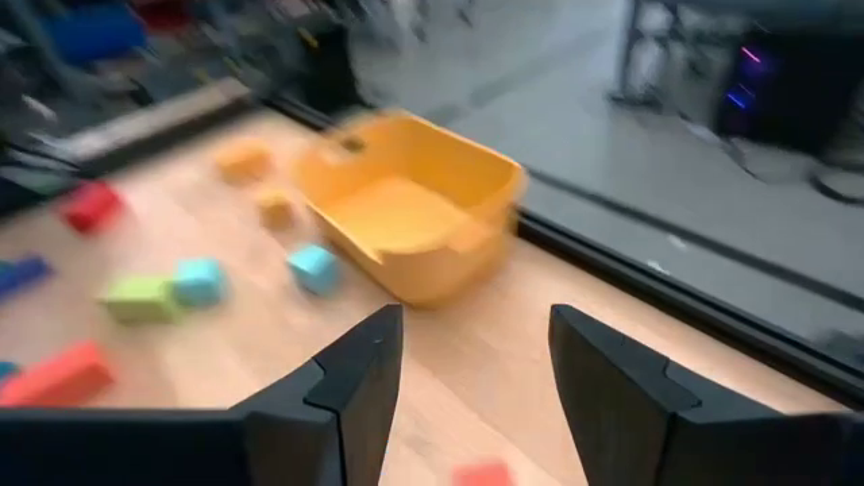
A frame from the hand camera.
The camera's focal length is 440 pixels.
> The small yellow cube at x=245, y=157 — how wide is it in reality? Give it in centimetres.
roughly 6.2 cm
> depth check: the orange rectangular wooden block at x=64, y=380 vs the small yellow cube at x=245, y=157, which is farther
the small yellow cube
